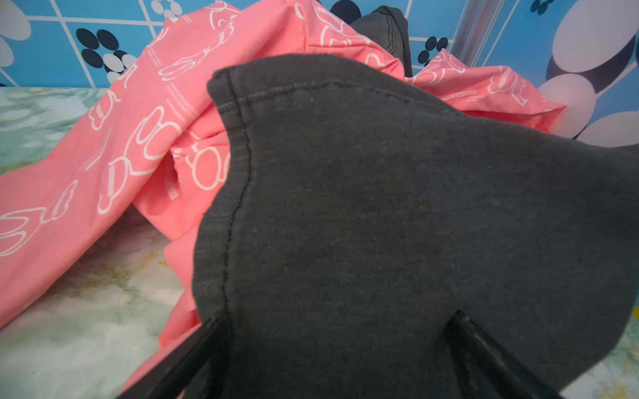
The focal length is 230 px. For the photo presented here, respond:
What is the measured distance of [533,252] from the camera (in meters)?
0.09

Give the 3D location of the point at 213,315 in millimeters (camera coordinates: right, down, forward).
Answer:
(-36, 37, 81)

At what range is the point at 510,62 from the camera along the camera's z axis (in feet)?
1.01

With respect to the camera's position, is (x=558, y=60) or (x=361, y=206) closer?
(x=361, y=206)

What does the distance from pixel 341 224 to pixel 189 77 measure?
0.14 meters

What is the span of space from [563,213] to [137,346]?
0.25m

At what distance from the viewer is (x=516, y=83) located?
0.21 meters

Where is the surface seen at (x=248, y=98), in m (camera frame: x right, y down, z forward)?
(-0.029, -0.039, 0.094)

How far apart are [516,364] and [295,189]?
3.20 inches

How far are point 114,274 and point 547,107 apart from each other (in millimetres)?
447

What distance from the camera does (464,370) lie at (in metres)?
0.07

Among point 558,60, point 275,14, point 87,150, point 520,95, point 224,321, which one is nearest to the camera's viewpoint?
point 224,321

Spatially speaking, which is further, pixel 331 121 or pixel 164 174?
pixel 164 174

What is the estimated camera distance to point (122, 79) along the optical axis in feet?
0.65

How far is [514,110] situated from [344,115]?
0.25 m

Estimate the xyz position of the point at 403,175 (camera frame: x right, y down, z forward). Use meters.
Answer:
(0.034, -0.009, 0.088)

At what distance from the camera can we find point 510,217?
0.304ft

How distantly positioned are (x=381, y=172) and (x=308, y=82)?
4.6cm

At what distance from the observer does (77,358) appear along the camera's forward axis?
14.9 cm

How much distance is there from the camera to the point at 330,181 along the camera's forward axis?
0.09 metres

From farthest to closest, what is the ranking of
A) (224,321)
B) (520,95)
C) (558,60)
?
(558,60) → (520,95) → (224,321)

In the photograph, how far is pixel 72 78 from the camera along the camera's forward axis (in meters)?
0.39
